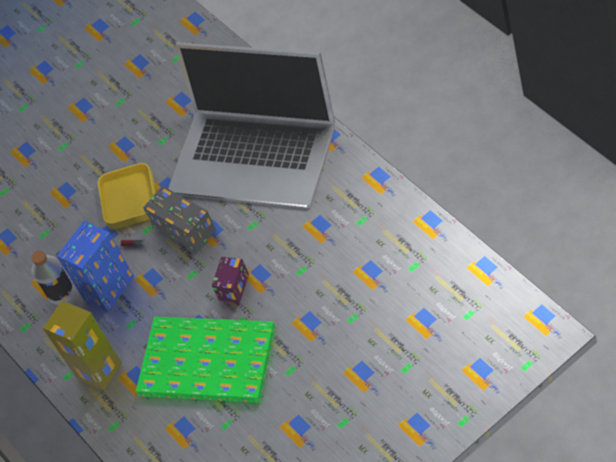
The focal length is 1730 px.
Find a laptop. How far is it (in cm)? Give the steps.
Location: (254, 125)
Endpoints: (247, 202), (258, 49)
Span in the image = √((258 - 247)² + (202 - 49)²) = 153 px
True span ≈ 32.9 cm
Depth = focal length × true span / span in the image = 1730 × 32.9 / 153 = 372.0 cm
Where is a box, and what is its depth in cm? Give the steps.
Location: (179, 219)
Endpoints: (148, 200), (210, 236)
Span in the image = √((210 - 148)² + (236 - 200)²) = 72 px
True span ≈ 15.3 cm
Depth = focal length × true span / span in the image = 1730 × 15.3 / 72 = 367.6 cm
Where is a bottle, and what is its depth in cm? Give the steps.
Location: (51, 278)
Endpoints: (38, 284), (63, 268)
Span in the image = √((63 - 38)² + (284 - 268)²) = 30 px
True span ≈ 6.1 cm
Depth = focal length × true span / span in the image = 1730 × 6.1 / 30 = 351.8 cm
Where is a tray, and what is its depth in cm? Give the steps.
Location: (125, 195)
Endpoints: (101, 203), (155, 188)
Span in the image = √((155 - 101)² + (203 - 188)²) = 56 px
True span ≈ 12.5 cm
Depth = focal length × true span / span in the image = 1730 × 12.5 / 56 = 386.2 cm
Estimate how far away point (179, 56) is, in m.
3.785
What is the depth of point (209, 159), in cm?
382.1
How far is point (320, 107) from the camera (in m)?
3.773
